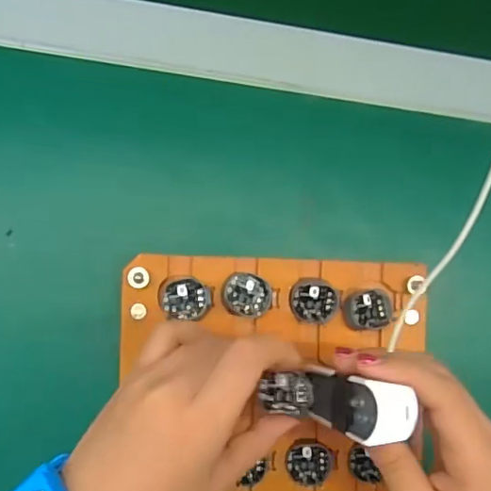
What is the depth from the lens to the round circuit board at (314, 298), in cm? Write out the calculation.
Edges: (289, 301), (339, 301)
True size across the view ≈ 3.1 cm
Apparent size = 339 - 289 = 50 px
Focal length ≈ 550 px
Depth = focal length * true size / apparent size = 550 * 3.1 / 50 = 34.1 cm
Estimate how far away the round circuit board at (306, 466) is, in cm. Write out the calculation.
Edges: (285, 463), (334, 463)
True size across the view ≈ 3.0 cm
Apparent size = 334 - 285 = 49 px
Depth = focal length * true size / apparent size = 550 * 3.0 / 49 = 33.7 cm
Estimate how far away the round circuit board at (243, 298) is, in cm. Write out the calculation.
Edges: (221, 295), (272, 295)
True size across the view ≈ 3.1 cm
Apparent size = 272 - 221 = 51 px
Depth = focal length * true size / apparent size = 550 * 3.1 / 51 = 33.4 cm
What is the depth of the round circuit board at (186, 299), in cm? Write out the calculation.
Edges: (159, 299), (212, 299)
True size across the view ≈ 3.2 cm
Apparent size = 212 - 159 = 53 px
Depth = focal length * true size / apparent size = 550 * 3.2 / 53 = 33.2 cm
